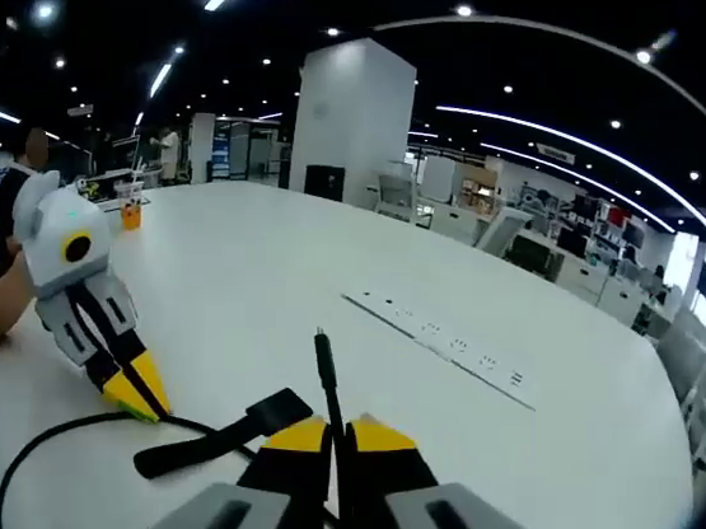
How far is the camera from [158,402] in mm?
138

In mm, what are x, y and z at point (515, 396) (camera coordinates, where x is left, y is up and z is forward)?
(-182, -138, 227)

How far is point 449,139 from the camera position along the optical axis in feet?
16.561

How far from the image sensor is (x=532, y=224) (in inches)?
90.35

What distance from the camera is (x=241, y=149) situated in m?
5.500

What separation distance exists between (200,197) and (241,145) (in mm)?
5472

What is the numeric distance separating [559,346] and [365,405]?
35.5 cm

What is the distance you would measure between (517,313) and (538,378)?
18.5 cm

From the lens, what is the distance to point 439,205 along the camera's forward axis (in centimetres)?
214.9

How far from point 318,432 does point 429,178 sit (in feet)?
7.689

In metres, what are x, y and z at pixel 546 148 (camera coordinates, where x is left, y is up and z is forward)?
(-3.984, 2.479, 4.046)

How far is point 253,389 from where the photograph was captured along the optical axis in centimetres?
19.7

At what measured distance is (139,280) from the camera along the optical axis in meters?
0.323

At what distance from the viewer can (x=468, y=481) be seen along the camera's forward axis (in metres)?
0.136

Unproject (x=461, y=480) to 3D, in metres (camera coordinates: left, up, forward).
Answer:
(-0.085, -0.156, 0.138)

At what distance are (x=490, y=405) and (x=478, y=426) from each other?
0.114ft

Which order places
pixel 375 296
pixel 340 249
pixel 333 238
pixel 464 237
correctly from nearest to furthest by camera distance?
1. pixel 375 296
2. pixel 340 249
3. pixel 333 238
4. pixel 464 237

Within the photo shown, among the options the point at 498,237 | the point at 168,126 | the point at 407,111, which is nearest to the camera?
the point at 498,237

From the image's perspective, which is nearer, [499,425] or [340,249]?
[499,425]

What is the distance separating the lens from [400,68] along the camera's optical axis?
8.436ft

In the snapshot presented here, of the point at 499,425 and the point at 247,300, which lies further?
the point at 247,300

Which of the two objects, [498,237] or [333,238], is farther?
[498,237]

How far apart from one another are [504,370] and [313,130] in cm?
314.0
